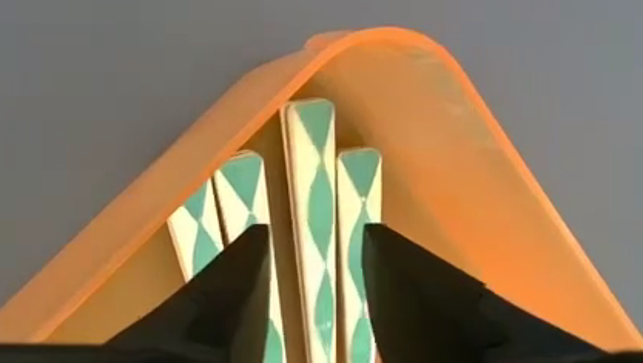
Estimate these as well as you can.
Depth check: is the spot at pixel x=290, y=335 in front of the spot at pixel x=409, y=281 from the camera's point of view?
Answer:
No.
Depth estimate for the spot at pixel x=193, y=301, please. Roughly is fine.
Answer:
Approximately 7 centimetres.
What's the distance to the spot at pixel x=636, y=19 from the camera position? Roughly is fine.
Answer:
Approximately 22 centimetres.
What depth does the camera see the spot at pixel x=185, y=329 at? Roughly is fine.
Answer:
Approximately 6 centimetres.
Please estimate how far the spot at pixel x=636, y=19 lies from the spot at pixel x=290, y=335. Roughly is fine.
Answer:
Approximately 20 centimetres.
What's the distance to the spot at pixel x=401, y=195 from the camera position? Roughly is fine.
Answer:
Approximately 18 centimetres.
